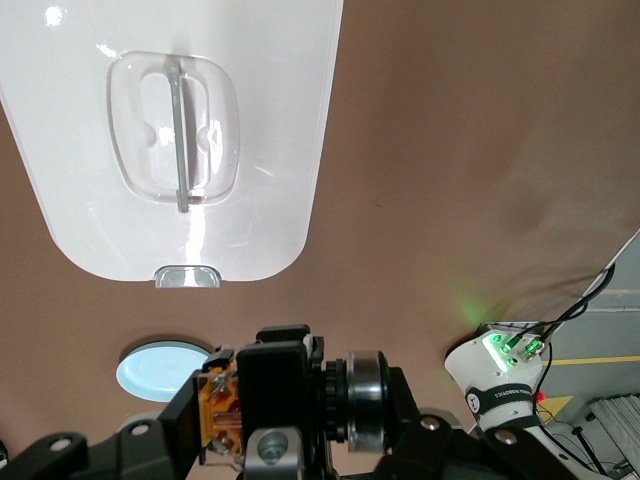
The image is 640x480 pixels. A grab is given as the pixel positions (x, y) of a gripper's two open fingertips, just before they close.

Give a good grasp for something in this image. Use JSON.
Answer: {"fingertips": [[164, 171], [203, 174]]}

